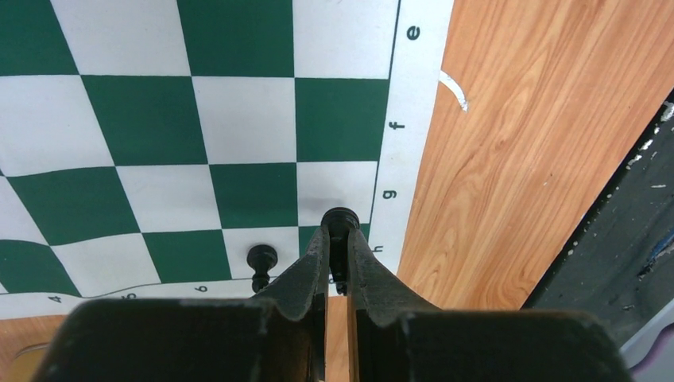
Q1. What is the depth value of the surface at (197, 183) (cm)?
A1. 15.0 cm.

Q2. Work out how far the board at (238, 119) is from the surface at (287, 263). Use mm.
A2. 85 mm.

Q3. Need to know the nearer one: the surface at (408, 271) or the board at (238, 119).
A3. The board at (238, 119).

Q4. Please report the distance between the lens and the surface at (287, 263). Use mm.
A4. 187 mm.

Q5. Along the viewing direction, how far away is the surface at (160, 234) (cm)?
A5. 16.4 cm.

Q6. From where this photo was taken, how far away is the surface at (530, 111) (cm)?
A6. 15.3 cm.

